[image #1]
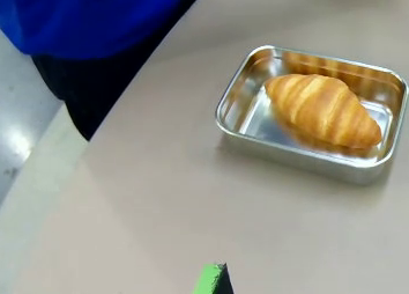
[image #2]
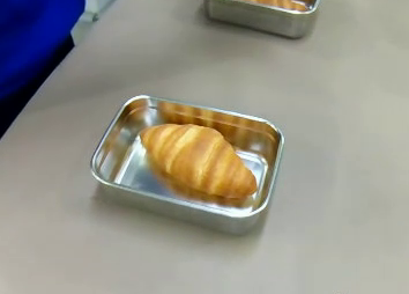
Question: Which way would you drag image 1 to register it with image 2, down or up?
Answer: down

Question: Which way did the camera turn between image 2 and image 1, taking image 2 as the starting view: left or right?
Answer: left

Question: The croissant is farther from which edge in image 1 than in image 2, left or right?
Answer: left

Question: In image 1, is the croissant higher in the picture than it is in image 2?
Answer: yes

